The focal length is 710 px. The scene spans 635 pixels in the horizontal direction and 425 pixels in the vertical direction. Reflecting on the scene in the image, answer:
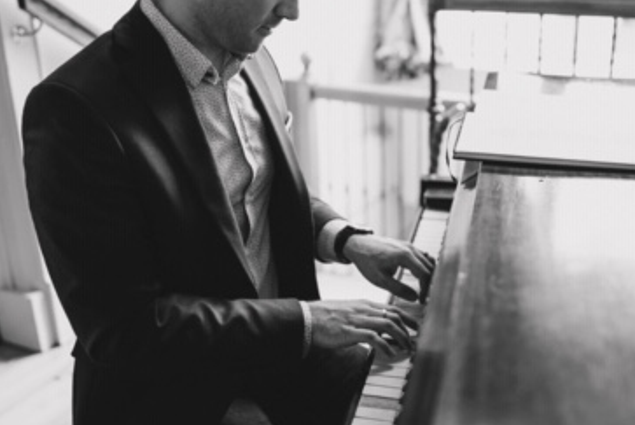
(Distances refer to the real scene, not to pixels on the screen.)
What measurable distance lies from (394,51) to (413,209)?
0.84 meters

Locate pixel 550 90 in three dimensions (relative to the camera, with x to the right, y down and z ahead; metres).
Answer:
(0.50, -0.26, 1.48)

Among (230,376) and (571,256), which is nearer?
(571,256)

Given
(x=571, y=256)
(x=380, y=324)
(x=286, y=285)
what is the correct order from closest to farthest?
1. (x=571, y=256)
2. (x=380, y=324)
3. (x=286, y=285)

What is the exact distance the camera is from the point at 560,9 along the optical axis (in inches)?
79.3

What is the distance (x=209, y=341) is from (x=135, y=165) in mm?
258

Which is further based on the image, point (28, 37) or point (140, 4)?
point (28, 37)

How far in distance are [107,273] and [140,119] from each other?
8.5 inches

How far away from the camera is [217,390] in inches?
42.0

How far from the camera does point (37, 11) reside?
2.12m

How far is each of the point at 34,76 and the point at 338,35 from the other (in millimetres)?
1670

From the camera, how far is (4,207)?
92.5 inches

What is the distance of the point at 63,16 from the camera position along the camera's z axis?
2179mm

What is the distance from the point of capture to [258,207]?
1.29 metres

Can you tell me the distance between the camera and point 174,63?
109 cm

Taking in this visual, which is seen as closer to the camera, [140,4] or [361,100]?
[140,4]

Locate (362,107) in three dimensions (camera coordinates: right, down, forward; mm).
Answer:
(215, -491, 3313)

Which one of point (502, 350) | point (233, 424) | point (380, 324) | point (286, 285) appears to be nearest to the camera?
point (502, 350)

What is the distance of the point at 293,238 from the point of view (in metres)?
1.30

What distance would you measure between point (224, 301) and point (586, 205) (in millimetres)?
509

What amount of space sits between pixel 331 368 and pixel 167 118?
0.55 m

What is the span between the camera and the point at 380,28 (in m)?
3.78

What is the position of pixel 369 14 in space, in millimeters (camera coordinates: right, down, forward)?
(279, -1047, 3733)
